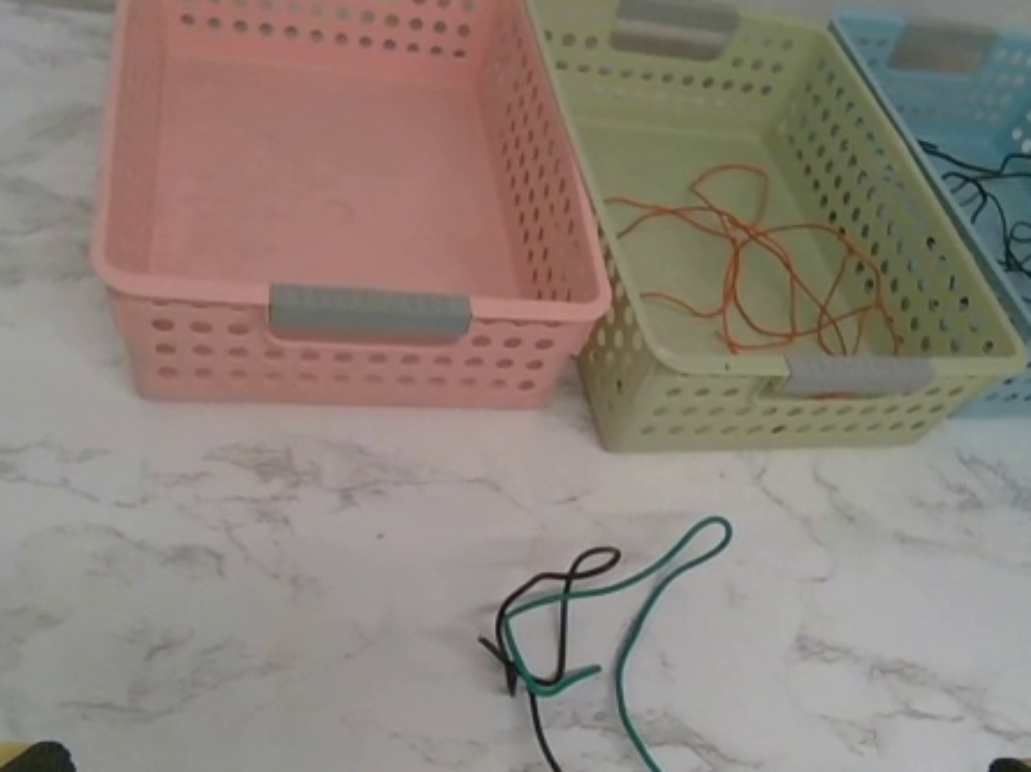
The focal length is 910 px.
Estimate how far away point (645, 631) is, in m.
0.404
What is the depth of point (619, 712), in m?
0.379
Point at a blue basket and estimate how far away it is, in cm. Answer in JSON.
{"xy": [978, 93], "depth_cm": 66.5}
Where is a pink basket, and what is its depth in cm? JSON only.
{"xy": [346, 207], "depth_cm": 49.8}
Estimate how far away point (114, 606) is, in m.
0.354
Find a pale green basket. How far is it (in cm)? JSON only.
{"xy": [675, 86], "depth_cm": 58.7}
